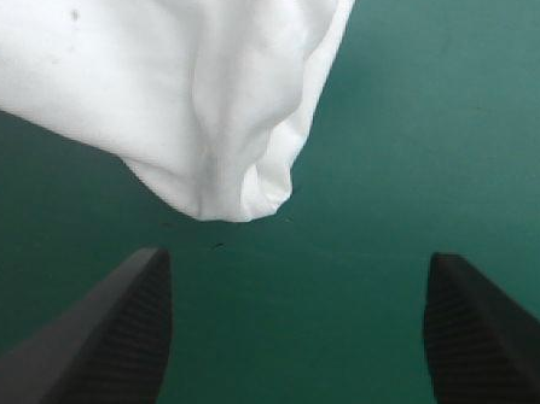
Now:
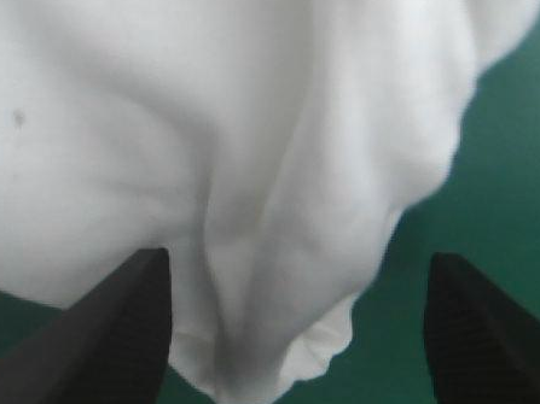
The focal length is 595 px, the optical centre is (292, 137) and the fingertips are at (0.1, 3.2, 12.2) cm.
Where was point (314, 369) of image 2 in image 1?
[266, 205]
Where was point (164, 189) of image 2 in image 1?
[168, 64]
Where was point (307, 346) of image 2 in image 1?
[260, 180]
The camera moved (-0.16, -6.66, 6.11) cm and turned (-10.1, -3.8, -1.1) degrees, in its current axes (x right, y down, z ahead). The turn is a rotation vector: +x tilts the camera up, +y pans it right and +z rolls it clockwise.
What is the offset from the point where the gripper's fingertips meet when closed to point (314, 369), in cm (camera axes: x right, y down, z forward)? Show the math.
In image 1: (266, 205)
Lens distortion: small
Corrected for the turn = (266, 205) rotated by (10.1, 3.8, 1.1) degrees = (305, 100)
Parallax in y = 100 − 369 = -269 px
Pixels from centre = 100 − 137 = -37 px
Depth = (focal length × move down − pixels from centre × move ahead) / parallax = (595 × (-6.66) − (-37) × 6.11) / (-269) = (-3962.7 − (-226.07)) / (-269) = -3736.63 / (-269) = 13.9 cm
Right of the camera = (x − centre x) × depth / focal length = (314 − 292) × 13.9 / 595 = 0.5 cm
Down from the camera = (y − centre y) × depth / focal length = (369 − 137) × 13.9 / 595 = 5.4 cm
From the fingertips = (right, down, depth) − fingertips = (0.5, 5.4, 13.9) − (0.1, 3.2, 12.2) = (0.4, 2.2, 1.7) cm
If I closed now, would that point be between the fingertips? no
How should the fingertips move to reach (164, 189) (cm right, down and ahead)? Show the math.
In image 1: (168, 64)
Lens distortion: small
Corrected for the turn = (168, 64) rotated by (10.1, 3.8, 1.1) degrees = (207, -47)
Parallax in y = -47 − 189 = -236 px
Pixels from centre = -47 − 137 = -184 px
Depth = (focal length × move down − pixels from centre × move ahead) / parallax = (595 × (-6.66) − (-184) × 6.11) / (-236) = (-3962.7 − (-1124.24)) / (-236) = -2838.46 / (-236) = 12.0 cm
Right of the camera = (x − centre x) × depth / focal length = (164 − 292) × 12.0 / 595 = -2.6 cm
Down from the camera = (y − centre y) × depth / focal length = (189 − 137) × 12.0 / 595 = 1.0 cm
From the fingertips = (right, down, depth) − fingertips = (-2.6, 1.0, 12.0) − (0.1, 3.2, 12.2) = (-2.7, -2.2, -0.2) cm
If I closed now, would that point be between the fingertips? no
